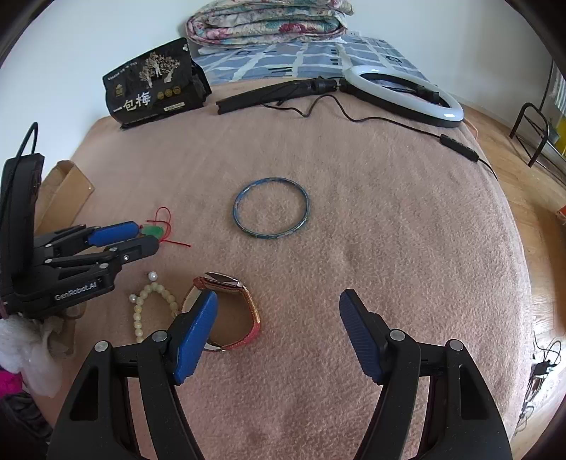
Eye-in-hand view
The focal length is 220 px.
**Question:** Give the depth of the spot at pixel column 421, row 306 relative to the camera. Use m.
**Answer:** approximately 0.134 m

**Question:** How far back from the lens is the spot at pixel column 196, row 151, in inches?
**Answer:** approximately 10.3 in

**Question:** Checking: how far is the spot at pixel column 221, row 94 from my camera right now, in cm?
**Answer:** approximately 35.4 cm

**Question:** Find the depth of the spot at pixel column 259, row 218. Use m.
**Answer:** approximately 0.191 m

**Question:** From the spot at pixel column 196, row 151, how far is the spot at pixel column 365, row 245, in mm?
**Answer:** approximately 237 mm

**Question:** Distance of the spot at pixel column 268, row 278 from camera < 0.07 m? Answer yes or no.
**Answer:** no

